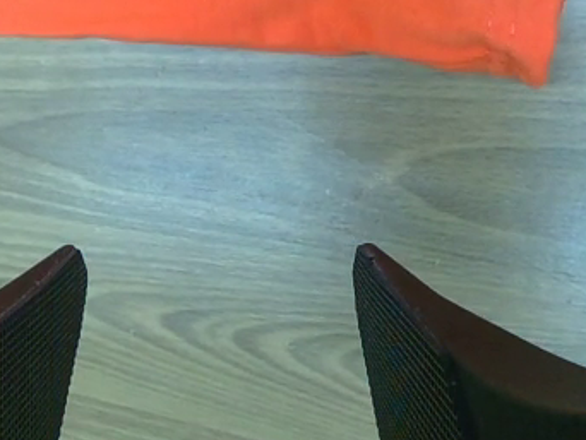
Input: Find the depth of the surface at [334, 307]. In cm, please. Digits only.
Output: 23.8
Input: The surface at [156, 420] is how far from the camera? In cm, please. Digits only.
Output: 27.6
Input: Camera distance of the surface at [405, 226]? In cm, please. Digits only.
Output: 22.1
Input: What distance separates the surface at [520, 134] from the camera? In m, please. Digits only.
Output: 0.203
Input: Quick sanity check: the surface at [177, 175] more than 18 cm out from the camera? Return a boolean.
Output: True
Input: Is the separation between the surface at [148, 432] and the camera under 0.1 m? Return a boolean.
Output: False
